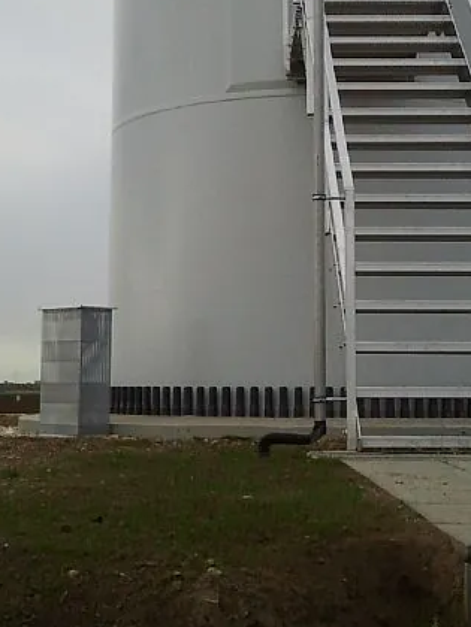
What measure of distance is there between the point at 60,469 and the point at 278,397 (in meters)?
4.24

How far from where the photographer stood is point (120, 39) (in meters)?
12.0

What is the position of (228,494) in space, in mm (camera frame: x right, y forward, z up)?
(-29, 5224, -720)

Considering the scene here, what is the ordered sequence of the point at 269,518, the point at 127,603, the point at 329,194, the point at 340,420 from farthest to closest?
the point at 340,420
the point at 329,194
the point at 269,518
the point at 127,603

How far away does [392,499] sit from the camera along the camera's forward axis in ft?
16.6

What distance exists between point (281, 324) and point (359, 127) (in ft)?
5.63

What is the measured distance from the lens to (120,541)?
163 inches

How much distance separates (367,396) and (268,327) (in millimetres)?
3133

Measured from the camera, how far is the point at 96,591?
12.1 ft

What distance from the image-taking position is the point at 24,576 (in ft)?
12.4

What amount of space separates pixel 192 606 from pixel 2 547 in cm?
75

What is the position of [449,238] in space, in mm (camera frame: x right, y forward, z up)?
(1371, 8242, 483)

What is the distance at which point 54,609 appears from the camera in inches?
142

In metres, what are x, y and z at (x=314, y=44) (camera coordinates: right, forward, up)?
(0.53, 8.44, 1.79)

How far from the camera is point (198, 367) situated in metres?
10.8

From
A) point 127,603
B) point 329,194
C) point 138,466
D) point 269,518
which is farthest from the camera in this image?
point 329,194

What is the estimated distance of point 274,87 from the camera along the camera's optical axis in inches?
425

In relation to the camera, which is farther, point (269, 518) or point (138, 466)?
point (138, 466)

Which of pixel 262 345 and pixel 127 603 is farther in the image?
pixel 262 345

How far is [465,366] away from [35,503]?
604 centimetres

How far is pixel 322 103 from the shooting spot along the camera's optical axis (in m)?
8.30

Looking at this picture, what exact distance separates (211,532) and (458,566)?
0.87m

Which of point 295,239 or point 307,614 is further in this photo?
point 295,239
